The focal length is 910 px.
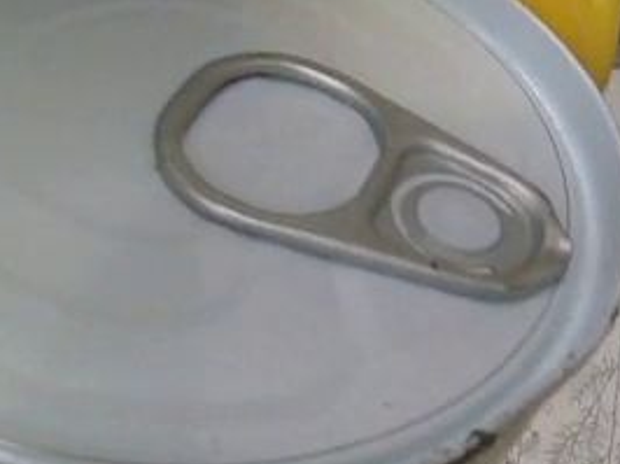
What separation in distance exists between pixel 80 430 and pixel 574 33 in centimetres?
6.8

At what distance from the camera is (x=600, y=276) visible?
0.205 feet

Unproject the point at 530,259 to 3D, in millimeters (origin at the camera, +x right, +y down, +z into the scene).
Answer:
(15, 2, 62)

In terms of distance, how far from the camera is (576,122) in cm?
7.4

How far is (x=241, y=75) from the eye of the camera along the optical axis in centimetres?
7.0

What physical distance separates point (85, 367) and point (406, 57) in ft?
0.131

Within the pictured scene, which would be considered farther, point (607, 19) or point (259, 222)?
point (607, 19)

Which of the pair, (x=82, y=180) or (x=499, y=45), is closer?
(x=82, y=180)

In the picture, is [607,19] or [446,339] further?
[607,19]

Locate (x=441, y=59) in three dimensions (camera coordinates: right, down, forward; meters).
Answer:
(0.011, -0.014, 0.077)

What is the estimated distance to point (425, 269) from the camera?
5.9 cm

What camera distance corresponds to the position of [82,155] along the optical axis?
61 mm

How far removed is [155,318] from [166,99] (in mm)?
20

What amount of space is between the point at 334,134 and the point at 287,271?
1.4 centimetres

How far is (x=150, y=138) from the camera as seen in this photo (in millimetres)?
63

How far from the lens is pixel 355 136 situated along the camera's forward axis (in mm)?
67

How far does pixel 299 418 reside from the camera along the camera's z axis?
0.050 meters

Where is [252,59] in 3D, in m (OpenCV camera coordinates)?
(-0.004, -0.013, 0.070)

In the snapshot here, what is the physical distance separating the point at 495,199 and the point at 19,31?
3.7 centimetres

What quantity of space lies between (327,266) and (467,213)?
0.038ft

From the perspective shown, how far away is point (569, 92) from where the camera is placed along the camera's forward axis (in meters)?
0.077
